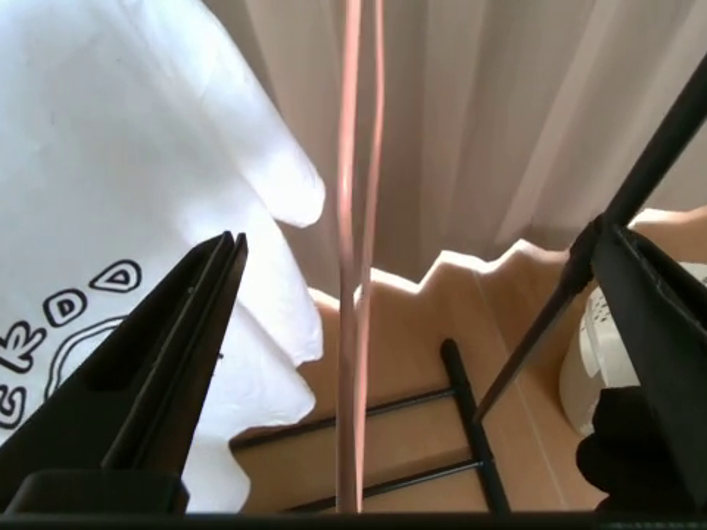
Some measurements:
(1) Which has the larger distance to the camera, pixel (421, 379) or pixel (122, 41)? Answer in a sentence.
Solution: It's pixel (421, 379).
(2) Give me the depth of pixel (30, 377). Report lengths in m. Tell me briefly.
Solution: Roughly 0.329m from the viewpoint.
(3) what depth is pixel (237, 345) at
Report lengths in m. Answer in a sentence.
Solution: The depth is 0.558m.
(4) How far is pixel (95, 145) from where the picture was taken in m? Answer in a sentence.
Solution: I'd estimate 0.308m.
(5) Give me the depth of pixel (457, 140). Report lengths in m. Answer in a sentence.
Solution: Pixel (457, 140) sits about 0.850m away.
(6) Pixel (283, 488) — depth in m? Tell me briefly.
Solution: Maybe 1.045m.
